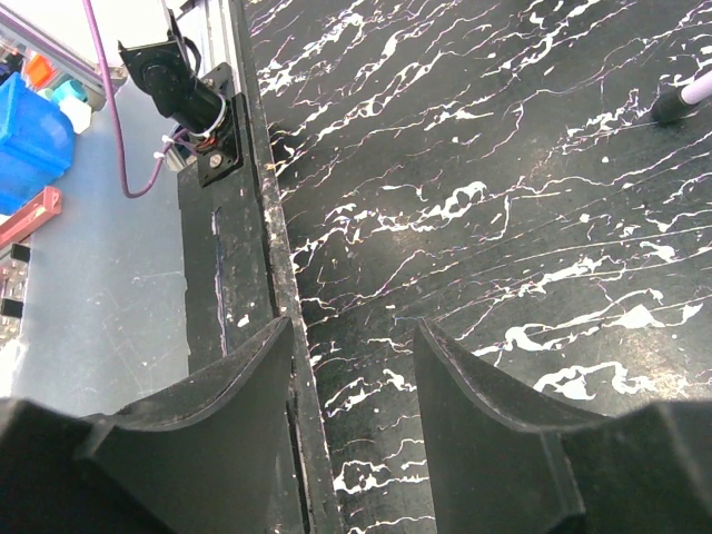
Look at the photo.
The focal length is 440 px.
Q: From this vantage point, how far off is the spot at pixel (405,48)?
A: 46.4 centimeters.
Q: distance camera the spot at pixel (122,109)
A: 75.8 centimeters.
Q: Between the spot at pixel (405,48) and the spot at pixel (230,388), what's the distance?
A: 46.7 centimeters.
